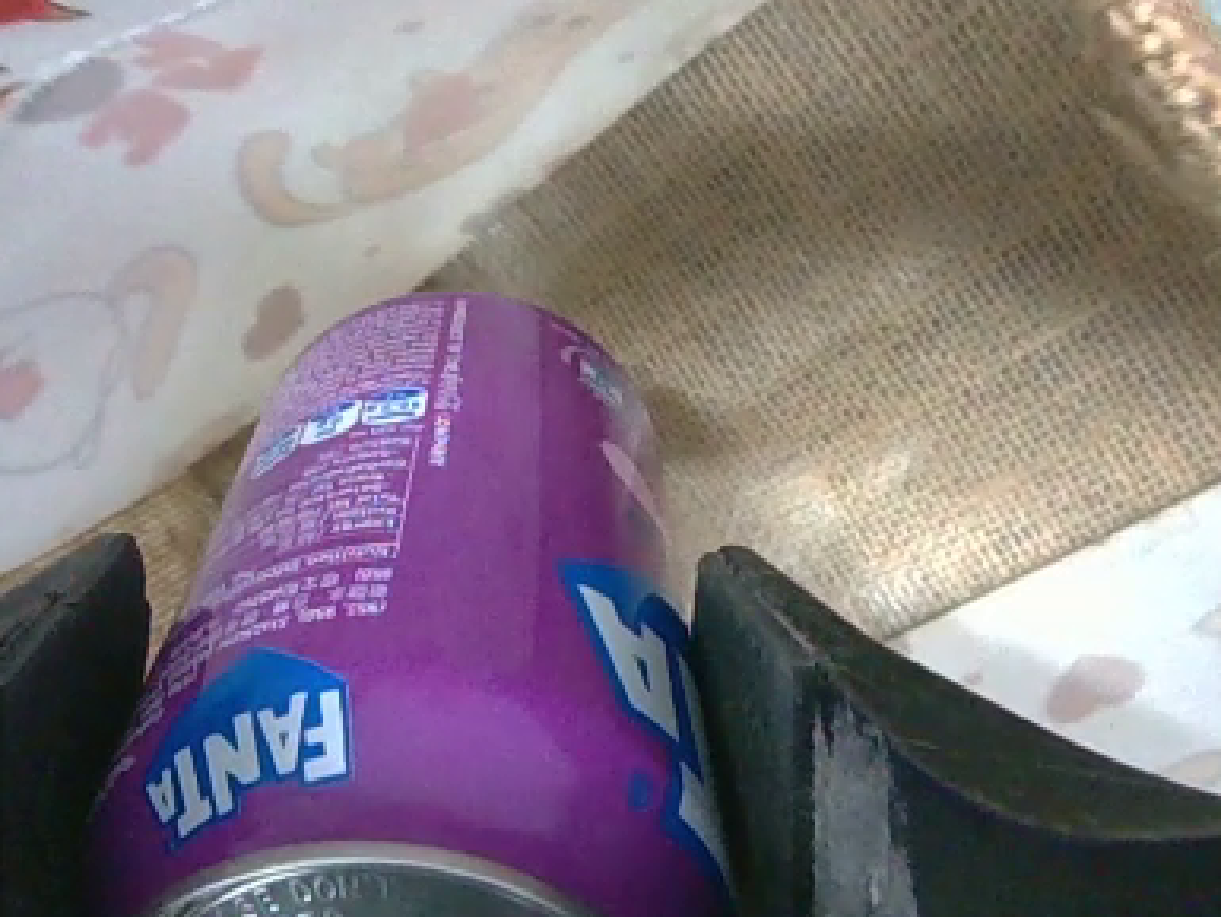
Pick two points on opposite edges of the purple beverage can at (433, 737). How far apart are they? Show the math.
True span ≈ 5.4 cm
Opposite edges: (128, 737), (699, 737)
Apparent span = 699 - 128 = 571 px
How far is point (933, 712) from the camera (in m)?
0.09
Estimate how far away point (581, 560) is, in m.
0.14
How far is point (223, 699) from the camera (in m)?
0.11
